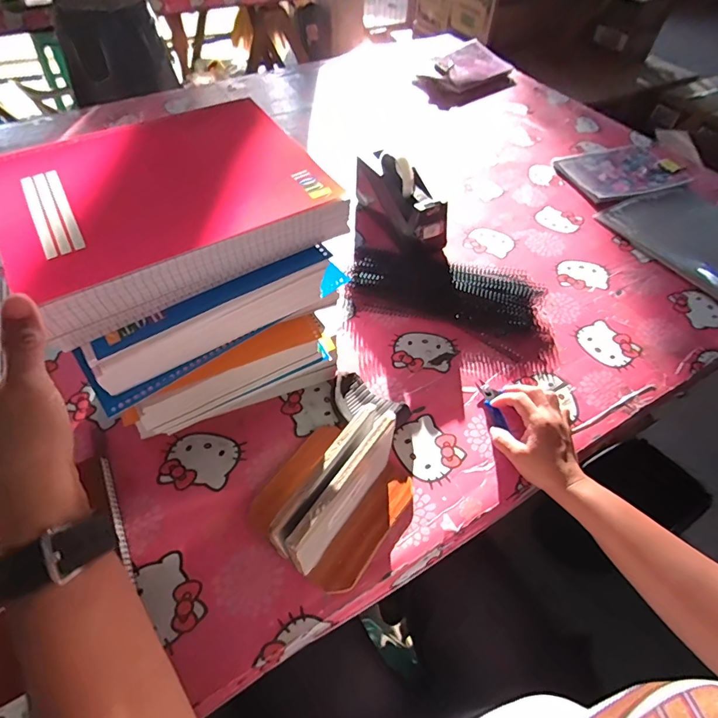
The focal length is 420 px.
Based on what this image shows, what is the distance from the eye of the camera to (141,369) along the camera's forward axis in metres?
0.35

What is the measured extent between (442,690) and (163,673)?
0.31 meters

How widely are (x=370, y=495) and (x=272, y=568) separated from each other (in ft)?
0.42

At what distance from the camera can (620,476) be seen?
3.556ft

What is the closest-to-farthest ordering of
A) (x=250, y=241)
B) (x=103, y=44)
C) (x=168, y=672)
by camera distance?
(x=168, y=672)
(x=250, y=241)
(x=103, y=44)

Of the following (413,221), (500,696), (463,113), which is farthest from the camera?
(463,113)

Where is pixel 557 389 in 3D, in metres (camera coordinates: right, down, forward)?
(0.268, 0.041, 0.572)

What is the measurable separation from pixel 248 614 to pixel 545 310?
55.6 centimetres

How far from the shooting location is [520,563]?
0.58m

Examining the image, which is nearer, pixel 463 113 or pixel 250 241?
pixel 250 241

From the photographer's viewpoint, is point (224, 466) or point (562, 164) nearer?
point (224, 466)

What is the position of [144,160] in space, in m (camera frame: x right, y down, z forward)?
(-0.190, -0.176, 0.376)

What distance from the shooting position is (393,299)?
63.8 centimetres

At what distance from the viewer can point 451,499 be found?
48.0 centimetres

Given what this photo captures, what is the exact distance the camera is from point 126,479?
18.82 inches

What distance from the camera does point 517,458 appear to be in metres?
0.48

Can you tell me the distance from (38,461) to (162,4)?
1986mm

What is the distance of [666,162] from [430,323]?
688 mm

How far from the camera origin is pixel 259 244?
0.34 metres

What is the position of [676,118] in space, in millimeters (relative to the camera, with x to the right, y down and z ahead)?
(1479, -1120, 1976)

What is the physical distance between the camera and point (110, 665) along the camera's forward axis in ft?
0.71

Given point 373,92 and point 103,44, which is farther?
point 103,44

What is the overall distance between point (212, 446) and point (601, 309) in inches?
23.34
